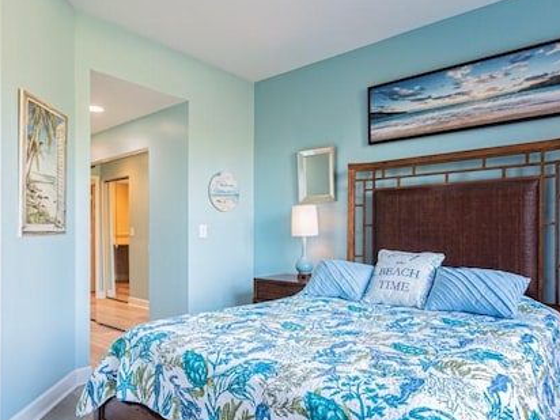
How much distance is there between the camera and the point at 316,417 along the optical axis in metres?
1.04

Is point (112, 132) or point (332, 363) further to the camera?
point (112, 132)

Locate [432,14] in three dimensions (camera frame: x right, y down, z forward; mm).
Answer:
(1143, -1445, 3130)

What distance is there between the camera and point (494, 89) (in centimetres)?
291

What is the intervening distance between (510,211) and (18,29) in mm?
3157

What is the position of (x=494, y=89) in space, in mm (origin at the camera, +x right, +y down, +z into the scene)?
(1513, -845, 2911)

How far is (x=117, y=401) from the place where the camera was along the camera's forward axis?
1740 millimetres

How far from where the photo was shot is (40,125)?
2642 mm

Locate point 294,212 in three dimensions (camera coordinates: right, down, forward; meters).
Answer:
(0.13, 0.03, 3.70)

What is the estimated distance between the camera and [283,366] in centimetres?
128

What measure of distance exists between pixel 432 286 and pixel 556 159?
120cm

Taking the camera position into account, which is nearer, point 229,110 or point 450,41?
point 450,41

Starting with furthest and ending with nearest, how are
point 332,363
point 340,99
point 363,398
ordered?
1. point 340,99
2. point 332,363
3. point 363,398

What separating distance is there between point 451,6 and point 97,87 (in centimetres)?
295

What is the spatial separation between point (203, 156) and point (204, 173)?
0.16m

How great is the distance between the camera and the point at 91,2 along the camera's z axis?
122 inches

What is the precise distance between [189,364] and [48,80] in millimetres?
2272

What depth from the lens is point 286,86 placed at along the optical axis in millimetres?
4271

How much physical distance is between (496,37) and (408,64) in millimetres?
652

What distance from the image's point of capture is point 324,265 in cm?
292

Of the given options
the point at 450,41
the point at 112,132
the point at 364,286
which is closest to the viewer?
the point at 364,286

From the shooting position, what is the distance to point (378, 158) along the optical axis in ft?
11.6

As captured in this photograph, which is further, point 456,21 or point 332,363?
point 456,21
